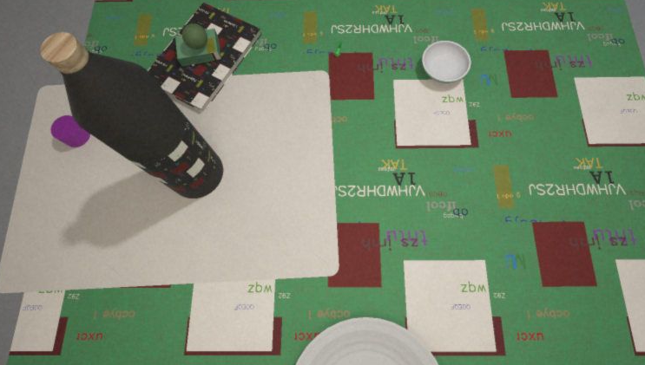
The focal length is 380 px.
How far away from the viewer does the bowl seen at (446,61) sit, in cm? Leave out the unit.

65.6

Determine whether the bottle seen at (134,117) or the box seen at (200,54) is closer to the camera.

bottle

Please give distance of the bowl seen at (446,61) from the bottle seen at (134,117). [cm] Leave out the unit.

51.2

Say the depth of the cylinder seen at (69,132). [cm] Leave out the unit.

61.7

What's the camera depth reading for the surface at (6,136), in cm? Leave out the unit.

165.0

